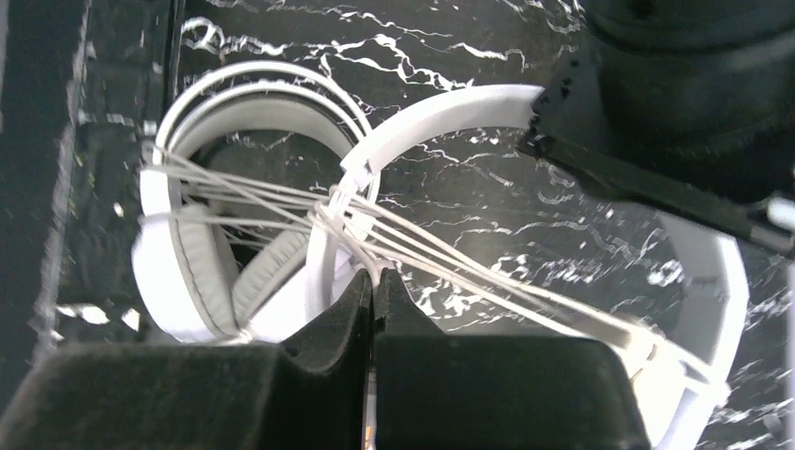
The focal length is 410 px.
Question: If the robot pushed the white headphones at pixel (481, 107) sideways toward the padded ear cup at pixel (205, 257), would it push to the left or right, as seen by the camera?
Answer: Left.

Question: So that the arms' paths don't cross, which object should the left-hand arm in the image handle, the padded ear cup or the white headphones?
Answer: The padded ear cup.

